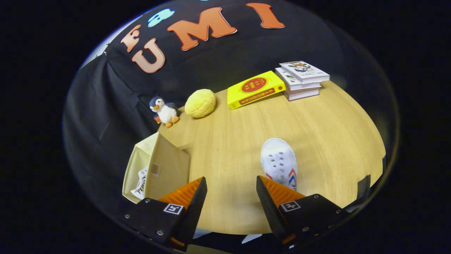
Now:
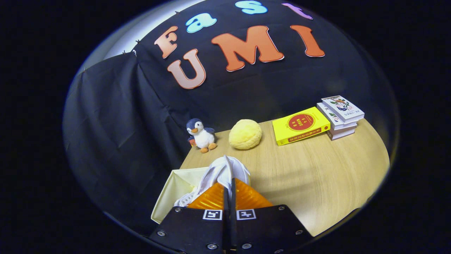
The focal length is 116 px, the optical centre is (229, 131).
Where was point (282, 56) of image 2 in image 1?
[235, 30]
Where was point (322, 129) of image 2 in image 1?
[276, 90]
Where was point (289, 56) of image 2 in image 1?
[243, 30]
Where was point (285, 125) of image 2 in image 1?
[238, 89]
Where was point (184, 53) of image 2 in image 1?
[144, 44]
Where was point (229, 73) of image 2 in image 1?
[185, 51]
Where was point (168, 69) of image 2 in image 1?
[132, 59]
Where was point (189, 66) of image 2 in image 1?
[149, 53]
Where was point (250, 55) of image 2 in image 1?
[203, 34]
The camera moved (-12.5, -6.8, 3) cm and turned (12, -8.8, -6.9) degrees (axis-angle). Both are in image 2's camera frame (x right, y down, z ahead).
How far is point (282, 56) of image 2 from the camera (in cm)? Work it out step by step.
In image 1: (235, 30)
Lens distortion: too large to triangulate
Depth ~ 45.1 cm
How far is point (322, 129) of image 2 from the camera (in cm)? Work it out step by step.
In image 1: (276, 90)
Lens distortion: too large to triangulate
Depth ~ 37.3 cm
